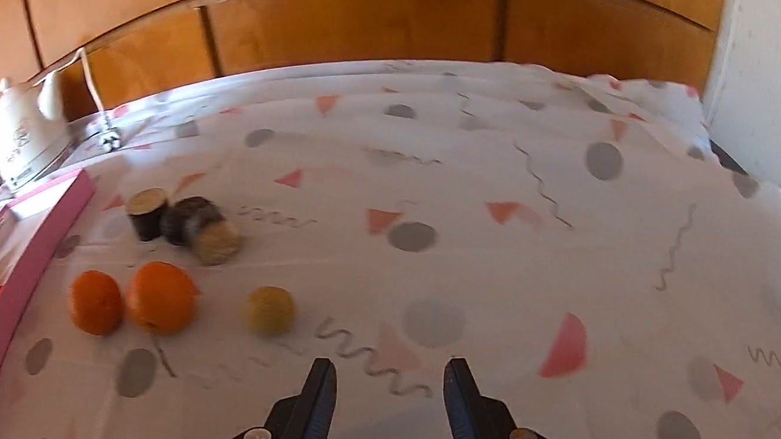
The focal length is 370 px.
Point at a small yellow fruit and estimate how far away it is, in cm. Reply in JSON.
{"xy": [270, 305], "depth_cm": 16.7}
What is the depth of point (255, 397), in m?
0.154
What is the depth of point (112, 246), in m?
0.231
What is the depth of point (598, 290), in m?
0.186
